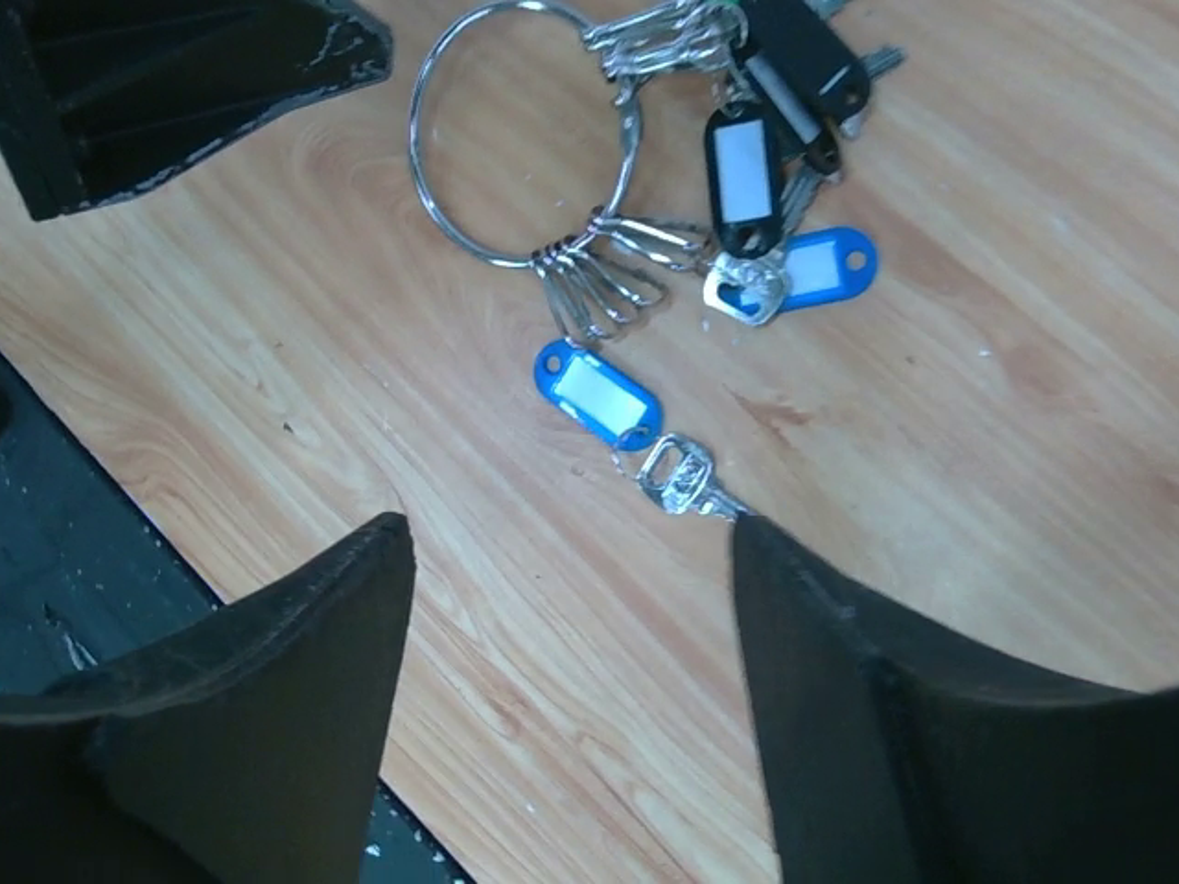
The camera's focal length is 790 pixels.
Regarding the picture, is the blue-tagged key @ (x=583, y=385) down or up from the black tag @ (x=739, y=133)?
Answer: down
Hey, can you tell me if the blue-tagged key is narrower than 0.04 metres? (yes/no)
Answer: yes
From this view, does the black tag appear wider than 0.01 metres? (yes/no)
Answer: yes
